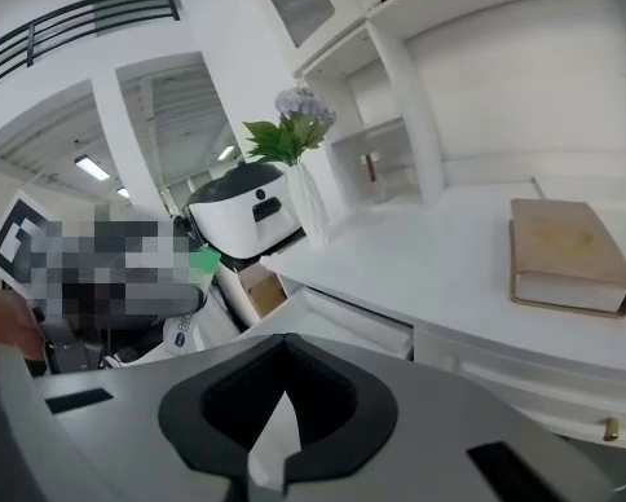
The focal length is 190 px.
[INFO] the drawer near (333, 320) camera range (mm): 528
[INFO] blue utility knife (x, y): No blue utility knife in this image
